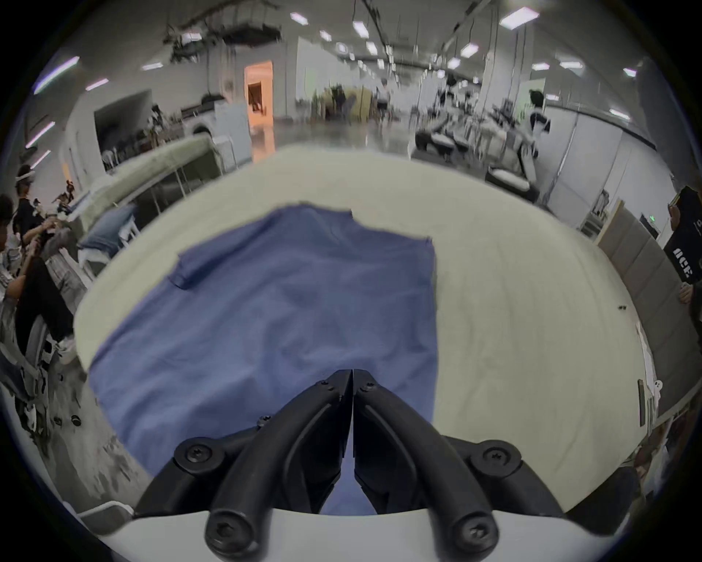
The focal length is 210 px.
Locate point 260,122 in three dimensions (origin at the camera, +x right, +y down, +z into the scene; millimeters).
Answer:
(-3050, -5390, 5208)

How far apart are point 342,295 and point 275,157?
29.12 inches

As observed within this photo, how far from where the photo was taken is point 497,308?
258mm

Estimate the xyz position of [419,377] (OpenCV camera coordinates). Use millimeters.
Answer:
(68, 96, 189)

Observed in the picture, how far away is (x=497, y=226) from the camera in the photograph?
44.0 cm

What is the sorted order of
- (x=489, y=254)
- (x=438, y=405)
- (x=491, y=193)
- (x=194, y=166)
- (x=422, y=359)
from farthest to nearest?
(x=194, y=166) → (x=491, y=193) → (x=489, y=254) → (x=422, y=359) → (x=438, y=405)

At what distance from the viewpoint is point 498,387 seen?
0.18 meters

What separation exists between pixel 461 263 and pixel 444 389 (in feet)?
0.71

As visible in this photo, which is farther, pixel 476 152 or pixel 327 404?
pixel 476 152

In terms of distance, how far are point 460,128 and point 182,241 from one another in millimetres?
5341

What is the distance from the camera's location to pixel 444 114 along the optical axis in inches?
98.20

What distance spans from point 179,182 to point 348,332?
1788mm

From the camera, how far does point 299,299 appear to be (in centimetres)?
24.6

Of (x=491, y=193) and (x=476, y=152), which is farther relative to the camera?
(x=476, y=152)

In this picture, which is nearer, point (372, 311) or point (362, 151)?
point (372, 311)

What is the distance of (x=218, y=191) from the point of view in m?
0.47

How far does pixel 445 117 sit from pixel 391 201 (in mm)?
3642

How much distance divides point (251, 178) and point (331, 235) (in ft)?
1.34

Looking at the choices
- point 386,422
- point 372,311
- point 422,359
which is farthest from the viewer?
point 372,311

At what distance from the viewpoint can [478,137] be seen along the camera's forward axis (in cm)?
318.8

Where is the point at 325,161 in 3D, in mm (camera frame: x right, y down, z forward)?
(-90, -429, 653)

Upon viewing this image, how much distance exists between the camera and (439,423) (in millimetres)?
157

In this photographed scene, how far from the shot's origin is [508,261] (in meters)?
0.34
